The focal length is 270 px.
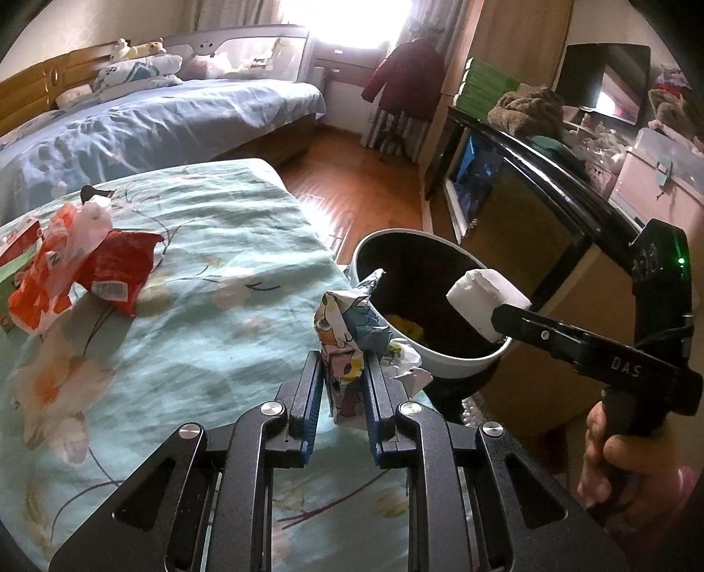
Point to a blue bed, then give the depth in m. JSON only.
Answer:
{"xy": [154, 119], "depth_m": 0.459}

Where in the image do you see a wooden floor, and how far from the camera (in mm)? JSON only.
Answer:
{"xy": [352, 185], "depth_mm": 1561}

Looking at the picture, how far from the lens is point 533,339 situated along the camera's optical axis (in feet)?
0.41

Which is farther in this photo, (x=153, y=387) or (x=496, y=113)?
(x=496, y=113)

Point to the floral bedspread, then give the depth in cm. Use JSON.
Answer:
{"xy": [211, 282], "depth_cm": 19.0}

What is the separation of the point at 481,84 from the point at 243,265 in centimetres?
161.0

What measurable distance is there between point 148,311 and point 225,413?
97 mm

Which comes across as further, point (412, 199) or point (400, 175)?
point (400, 175)

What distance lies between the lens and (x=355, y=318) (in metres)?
0.11

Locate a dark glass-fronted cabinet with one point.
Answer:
(506, 203)

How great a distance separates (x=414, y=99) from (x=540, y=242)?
189.1cm

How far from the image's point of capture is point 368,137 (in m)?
2.19

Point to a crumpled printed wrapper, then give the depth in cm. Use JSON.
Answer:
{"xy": [348, 335], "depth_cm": 11.0}

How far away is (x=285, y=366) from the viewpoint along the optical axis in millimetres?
165

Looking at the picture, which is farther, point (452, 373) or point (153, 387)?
point (452, 373)

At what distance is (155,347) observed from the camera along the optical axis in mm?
149

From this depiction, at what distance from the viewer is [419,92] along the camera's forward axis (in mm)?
1582

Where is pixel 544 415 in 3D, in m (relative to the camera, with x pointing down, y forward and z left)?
(0.242, 0.370, -0.395)

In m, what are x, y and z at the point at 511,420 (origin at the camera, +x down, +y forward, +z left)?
(0.258, 0.410, -0.340)

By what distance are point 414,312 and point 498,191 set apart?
14.78 inches

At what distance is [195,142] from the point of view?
0.62 metres

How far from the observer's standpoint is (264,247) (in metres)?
0.24
